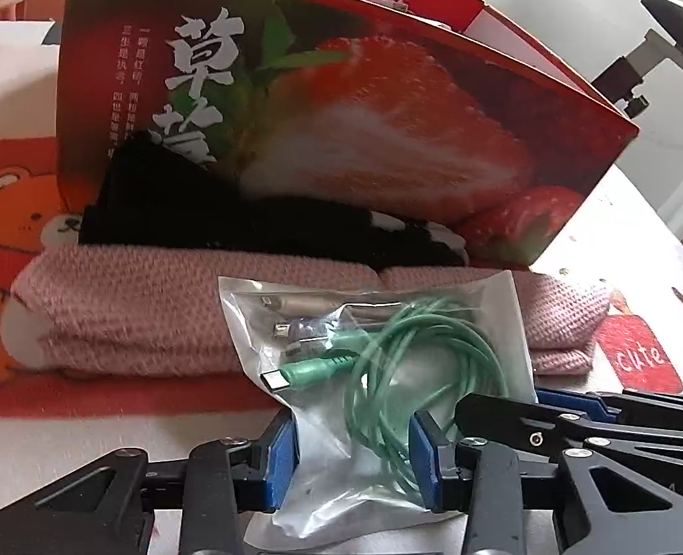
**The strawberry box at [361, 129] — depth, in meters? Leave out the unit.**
0.212

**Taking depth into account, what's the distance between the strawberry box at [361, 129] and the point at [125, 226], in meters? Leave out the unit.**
0.112

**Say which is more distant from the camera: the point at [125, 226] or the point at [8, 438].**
point at [125, 226]

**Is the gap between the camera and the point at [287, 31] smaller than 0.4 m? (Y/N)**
Y.

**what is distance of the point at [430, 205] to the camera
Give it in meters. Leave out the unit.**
0.258

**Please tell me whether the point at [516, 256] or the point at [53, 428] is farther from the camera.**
point at [516, 256]

